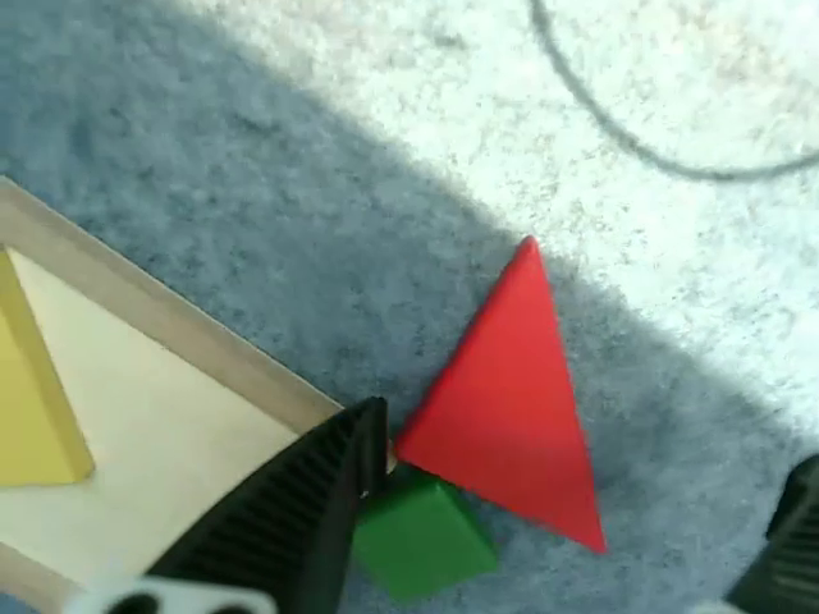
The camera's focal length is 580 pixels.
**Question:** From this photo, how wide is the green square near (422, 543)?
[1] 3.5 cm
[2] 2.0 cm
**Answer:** 1

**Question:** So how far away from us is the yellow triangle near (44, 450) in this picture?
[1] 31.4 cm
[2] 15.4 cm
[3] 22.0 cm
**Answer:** 2

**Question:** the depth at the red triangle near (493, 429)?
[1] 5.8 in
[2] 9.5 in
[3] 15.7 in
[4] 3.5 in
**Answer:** 1

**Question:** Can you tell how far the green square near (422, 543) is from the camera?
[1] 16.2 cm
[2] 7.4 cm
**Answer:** 1

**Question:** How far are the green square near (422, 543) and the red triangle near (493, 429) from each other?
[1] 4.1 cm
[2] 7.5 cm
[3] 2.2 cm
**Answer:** 1

